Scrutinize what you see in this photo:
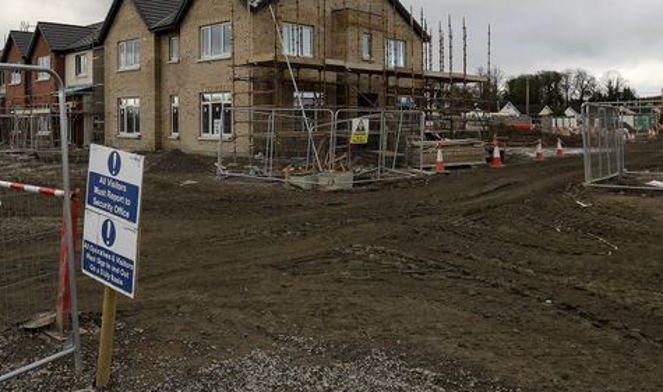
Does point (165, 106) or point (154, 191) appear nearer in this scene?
point (154, 191)

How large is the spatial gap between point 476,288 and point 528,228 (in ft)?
13.6

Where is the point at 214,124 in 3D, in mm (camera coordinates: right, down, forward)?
(-4921, -2989, 26516)

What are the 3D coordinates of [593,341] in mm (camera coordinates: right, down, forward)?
(2241, 1240, 5760)

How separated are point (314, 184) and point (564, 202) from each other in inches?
239

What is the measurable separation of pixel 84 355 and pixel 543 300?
15.2ft

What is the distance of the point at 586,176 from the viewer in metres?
15.8

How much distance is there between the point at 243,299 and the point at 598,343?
3.38 meters

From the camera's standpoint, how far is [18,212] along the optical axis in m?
12.6

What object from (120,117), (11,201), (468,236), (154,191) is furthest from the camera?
(120,117)

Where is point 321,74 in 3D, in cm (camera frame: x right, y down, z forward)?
(-40, -477, 2507)

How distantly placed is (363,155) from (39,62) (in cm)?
2706

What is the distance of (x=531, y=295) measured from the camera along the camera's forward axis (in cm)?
723

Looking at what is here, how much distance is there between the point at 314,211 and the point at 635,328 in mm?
7555

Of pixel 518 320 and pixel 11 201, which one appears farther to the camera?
pixel 11 201

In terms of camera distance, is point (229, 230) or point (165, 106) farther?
point (165, 106)

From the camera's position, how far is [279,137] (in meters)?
21.4

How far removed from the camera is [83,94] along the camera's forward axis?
33919mm

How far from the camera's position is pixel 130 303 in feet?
21.1

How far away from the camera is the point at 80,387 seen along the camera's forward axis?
14.6 feet

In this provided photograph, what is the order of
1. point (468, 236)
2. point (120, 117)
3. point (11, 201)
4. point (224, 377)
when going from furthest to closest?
point (120, 117), point (11, 201), point (468, 236), point (224, 377)

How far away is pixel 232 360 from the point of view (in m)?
5.06

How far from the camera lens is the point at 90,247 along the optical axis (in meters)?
4.42
